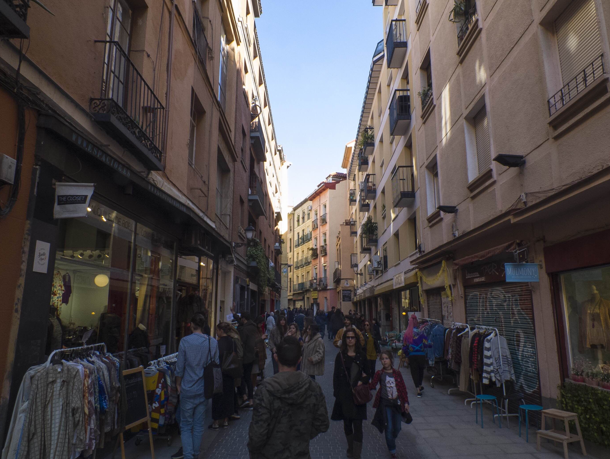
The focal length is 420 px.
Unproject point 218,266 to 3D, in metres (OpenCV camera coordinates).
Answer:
(-2.86, 1.20, 13.95)

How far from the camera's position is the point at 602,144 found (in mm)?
5601

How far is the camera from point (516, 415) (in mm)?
7458

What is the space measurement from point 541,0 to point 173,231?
26.6 ft

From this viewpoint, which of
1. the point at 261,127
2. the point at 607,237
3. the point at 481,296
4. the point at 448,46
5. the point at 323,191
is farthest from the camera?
the point at 323,191

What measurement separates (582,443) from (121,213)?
744 centimetres

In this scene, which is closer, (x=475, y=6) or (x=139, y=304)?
(x=139, y=304)

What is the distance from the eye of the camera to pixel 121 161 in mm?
5866

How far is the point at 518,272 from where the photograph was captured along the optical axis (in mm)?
7145

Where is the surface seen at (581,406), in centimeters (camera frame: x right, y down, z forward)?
(401, 256, 613)

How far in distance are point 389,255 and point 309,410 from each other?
18.6 metres

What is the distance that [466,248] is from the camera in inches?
421

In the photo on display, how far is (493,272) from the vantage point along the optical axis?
29.6 ft

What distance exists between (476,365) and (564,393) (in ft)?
6.18

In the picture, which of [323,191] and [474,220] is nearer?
[474,220]

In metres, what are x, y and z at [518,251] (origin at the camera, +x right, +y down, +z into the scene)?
(3.87, 0.40, 7.68)

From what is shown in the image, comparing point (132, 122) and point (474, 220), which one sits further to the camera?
point (474, 220)

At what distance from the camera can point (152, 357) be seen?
806 cm

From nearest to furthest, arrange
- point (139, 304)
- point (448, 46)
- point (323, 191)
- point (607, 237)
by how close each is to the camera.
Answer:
point (607, 237) → point (139, 304) → point (448, 46) → point (323, 191)

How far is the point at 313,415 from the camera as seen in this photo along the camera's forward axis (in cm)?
338

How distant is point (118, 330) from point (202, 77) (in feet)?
24.4

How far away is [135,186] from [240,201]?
1244 centimetres

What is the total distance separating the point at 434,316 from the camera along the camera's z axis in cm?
1377
